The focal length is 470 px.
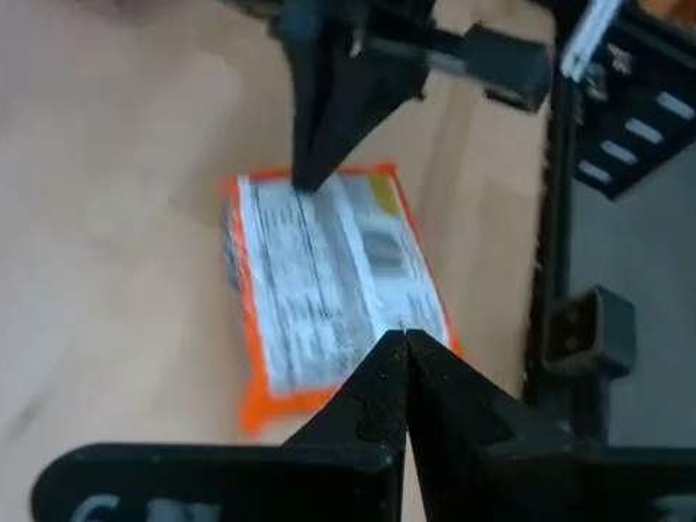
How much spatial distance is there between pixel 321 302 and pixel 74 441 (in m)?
0.127

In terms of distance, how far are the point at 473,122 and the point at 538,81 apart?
218mm

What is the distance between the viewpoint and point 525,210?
0.368 m

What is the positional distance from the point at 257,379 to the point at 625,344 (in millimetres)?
199

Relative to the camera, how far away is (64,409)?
21.2cm

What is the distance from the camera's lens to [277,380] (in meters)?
0.217

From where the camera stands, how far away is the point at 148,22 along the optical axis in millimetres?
339

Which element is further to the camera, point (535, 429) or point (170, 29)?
point (170, 29)

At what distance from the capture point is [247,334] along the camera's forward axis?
0.229 m

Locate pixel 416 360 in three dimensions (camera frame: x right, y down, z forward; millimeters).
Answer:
(13, 19, 87)

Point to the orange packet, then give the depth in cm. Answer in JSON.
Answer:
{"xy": [325, 290], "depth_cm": 24.7}

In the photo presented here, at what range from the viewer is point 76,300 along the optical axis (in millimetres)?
235

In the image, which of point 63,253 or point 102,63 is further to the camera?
point 102,63

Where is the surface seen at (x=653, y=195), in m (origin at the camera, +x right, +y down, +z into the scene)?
(1.312, -0.283, 1.977)

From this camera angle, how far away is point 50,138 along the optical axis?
27.2cm

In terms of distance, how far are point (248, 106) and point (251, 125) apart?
0.018m

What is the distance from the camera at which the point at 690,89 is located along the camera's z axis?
554 millimetres

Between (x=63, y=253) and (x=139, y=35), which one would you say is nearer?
(x=63, y=253)
